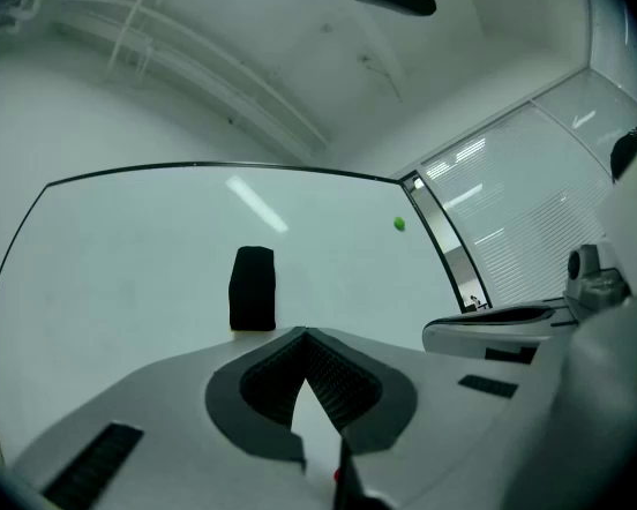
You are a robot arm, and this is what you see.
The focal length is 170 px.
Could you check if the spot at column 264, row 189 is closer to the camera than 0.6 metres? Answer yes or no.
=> yes
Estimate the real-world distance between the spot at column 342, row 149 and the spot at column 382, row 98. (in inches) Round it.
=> Around 32 inches.
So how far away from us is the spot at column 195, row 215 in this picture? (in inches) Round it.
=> About 10 inches from the camera.
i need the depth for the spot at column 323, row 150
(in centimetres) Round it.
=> That's 207 centimetres.
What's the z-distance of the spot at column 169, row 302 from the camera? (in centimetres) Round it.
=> Close to 18 centimetres.
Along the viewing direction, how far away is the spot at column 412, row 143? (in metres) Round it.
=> That's 1.36 metres.
